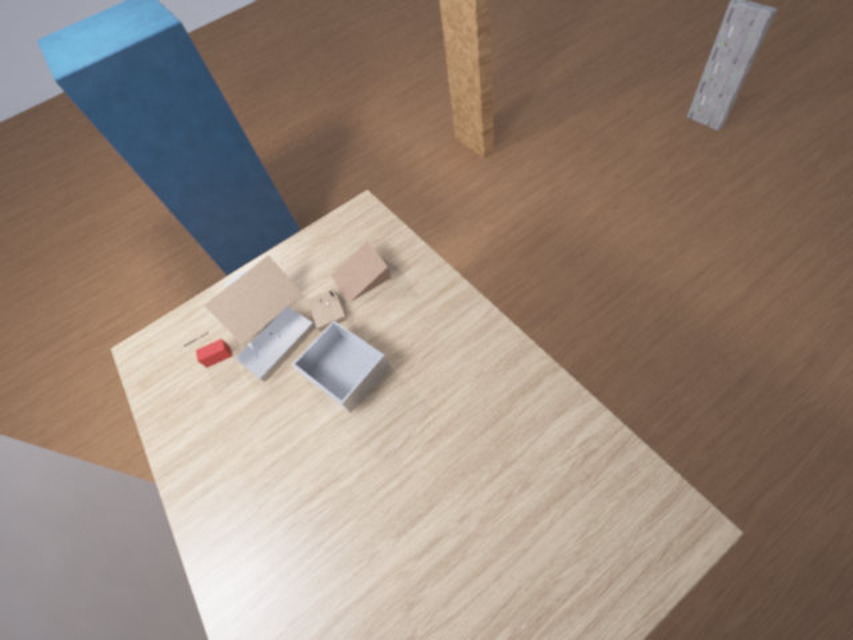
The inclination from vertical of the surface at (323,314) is 90°.
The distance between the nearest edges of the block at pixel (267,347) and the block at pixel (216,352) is 0.028 m.
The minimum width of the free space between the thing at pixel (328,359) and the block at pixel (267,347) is 0.058 m.
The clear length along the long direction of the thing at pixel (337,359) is 0.136 m.
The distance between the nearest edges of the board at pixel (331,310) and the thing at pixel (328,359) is 0.027 m.
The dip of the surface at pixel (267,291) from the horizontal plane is 48°.
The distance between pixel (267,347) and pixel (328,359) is 0.137 m.
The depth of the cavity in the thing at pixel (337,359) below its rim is 0.049 m.
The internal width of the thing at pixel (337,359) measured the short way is 0.113 m.
